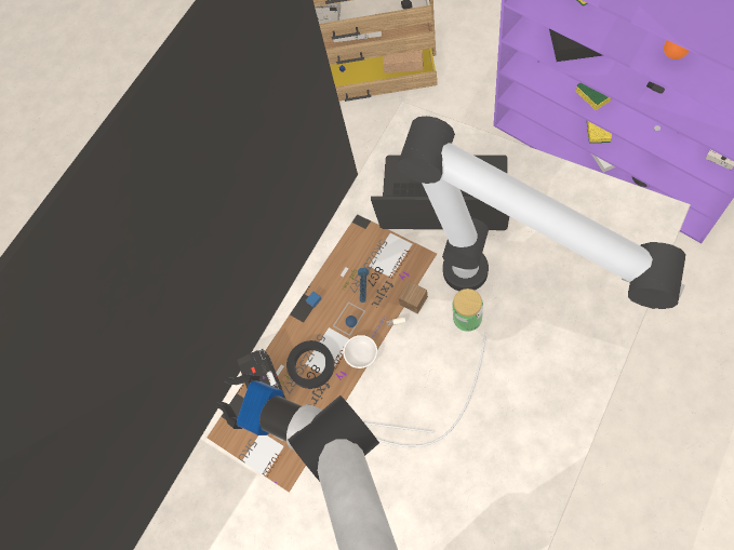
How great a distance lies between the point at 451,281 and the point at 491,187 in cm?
47.9

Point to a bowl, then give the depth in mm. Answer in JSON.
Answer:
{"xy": [360, 351], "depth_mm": 1687}

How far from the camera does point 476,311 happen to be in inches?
62.22

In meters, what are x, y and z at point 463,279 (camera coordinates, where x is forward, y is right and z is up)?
(1.696, 0.228, -0.010)

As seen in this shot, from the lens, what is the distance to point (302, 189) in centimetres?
217.3

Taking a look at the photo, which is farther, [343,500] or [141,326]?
[141,326]

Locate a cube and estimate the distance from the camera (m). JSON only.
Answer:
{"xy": [413, 297], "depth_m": 1.676}

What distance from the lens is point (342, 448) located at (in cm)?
114.0

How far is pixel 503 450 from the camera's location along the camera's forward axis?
5.132ft

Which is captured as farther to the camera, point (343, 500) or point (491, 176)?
point (491, 176)

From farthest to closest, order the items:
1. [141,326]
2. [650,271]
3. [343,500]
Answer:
[141,326], [650,271], [343,500]

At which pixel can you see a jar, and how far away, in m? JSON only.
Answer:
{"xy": [467, 309], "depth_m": 1.584}

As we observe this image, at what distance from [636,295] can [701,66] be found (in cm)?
108.9

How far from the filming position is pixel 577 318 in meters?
1.66

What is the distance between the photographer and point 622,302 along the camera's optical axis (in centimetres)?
166.2

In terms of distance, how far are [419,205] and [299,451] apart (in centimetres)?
69.7

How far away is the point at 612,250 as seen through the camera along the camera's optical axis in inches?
48.56

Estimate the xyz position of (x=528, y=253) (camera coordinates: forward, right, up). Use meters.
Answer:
(1.739, 0.392, 0.053)

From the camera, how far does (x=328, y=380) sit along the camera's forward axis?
1673 millimetres

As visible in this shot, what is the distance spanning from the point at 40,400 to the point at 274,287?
931 mm
